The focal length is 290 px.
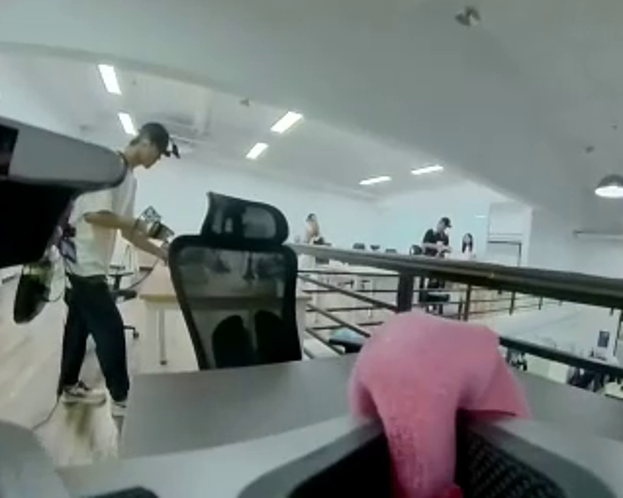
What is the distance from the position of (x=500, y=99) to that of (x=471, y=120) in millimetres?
677

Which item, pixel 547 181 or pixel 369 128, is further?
pixel 547 181

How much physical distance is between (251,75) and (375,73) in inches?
46.31

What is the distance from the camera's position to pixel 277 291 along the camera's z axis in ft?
3.829

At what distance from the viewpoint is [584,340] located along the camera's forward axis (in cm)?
535.8

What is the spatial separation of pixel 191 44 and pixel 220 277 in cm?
212.0

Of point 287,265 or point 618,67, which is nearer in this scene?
point 287,265

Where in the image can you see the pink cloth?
(426, 385)

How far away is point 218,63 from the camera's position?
227.2cm

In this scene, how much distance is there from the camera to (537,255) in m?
4.698

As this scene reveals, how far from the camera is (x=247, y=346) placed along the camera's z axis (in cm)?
103.4

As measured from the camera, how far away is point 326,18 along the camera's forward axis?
7.938 ft

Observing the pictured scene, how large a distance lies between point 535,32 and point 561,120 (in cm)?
184.9

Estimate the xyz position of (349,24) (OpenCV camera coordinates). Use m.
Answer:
(0.200, -2.119, 2.494)

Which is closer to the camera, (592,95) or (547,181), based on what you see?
(592,95)

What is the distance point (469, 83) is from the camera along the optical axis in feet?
9.886

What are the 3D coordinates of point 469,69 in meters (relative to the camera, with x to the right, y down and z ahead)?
(1.737, -2.270, 2.964)

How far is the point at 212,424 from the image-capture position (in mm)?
430
